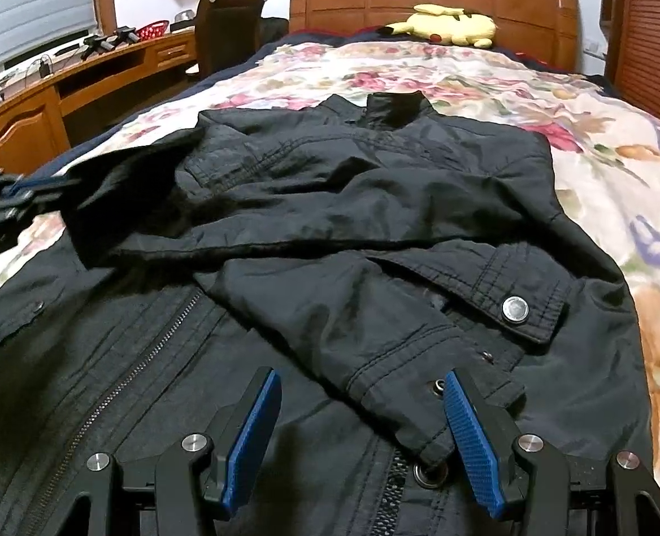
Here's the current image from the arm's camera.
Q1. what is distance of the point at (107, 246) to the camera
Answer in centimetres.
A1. 21.0 cm from the camera.

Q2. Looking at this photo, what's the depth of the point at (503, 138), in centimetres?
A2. Somewhere near 34.3 cm.

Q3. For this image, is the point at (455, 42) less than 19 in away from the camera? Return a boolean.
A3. False

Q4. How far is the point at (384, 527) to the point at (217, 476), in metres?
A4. Around 0.078 m.

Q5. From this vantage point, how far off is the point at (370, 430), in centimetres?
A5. Approximately 14.2 cm.

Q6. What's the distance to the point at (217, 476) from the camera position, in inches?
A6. Its depth is about 2.6 in.

